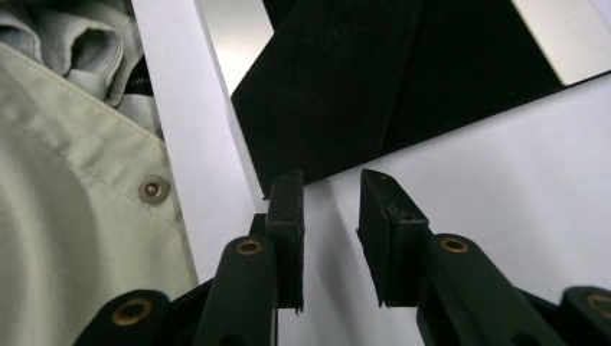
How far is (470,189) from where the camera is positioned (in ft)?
0.418

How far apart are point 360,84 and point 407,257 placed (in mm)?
89

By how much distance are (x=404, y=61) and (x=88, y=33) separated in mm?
203

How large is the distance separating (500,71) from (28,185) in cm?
23.8

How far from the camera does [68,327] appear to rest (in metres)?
0.161

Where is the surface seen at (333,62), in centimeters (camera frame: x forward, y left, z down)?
(14.2, -1.3, -5.0)

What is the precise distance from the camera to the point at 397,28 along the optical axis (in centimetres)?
14.2

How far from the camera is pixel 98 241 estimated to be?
18.0 centimetres

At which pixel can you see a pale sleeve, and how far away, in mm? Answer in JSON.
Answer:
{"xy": [64, 216], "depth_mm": 173}

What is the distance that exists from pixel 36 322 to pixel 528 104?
0.251 metres

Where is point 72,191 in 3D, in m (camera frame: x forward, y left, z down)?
(0.180, 0.135, 0.010)

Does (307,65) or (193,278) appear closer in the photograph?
(307,65)

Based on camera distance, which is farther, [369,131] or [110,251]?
[110,251]

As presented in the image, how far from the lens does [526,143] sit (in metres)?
0.129

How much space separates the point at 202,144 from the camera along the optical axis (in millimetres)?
142

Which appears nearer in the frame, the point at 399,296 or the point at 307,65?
the point at 399,296

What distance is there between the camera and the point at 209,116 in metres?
0.144

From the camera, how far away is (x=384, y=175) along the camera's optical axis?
0.312 ft

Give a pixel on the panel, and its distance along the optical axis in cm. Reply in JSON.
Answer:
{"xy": [346, 87], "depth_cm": 13.9}
